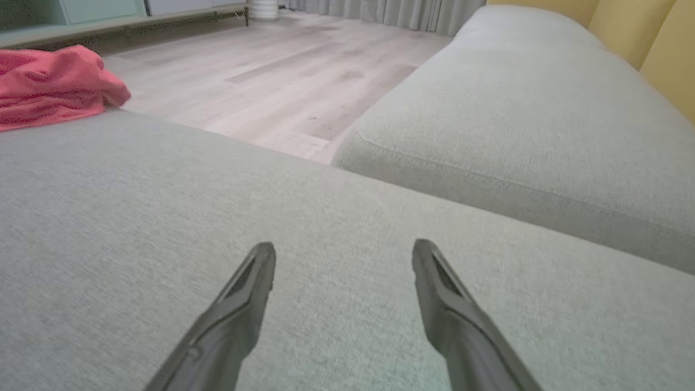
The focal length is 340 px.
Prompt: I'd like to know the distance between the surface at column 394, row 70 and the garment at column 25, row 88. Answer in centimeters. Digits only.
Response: 194.0

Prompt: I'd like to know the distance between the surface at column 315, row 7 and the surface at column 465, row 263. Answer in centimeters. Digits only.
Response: 400.9

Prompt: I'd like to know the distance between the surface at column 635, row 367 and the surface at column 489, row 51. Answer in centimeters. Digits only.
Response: 83.5

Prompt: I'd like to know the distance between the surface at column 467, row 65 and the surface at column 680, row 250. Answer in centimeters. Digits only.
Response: 49.2

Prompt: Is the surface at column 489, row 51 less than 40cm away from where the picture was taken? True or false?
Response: False.

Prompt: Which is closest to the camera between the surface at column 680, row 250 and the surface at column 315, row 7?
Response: surface at column 680, row 250

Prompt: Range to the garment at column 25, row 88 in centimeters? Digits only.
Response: 33.3

